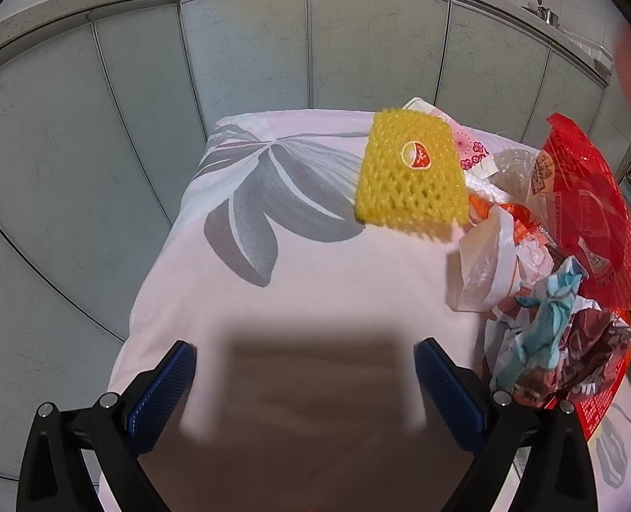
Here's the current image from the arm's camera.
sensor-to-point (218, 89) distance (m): 0.71
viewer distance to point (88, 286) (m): 0.37
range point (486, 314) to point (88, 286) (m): 0.58
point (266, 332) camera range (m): 0.11
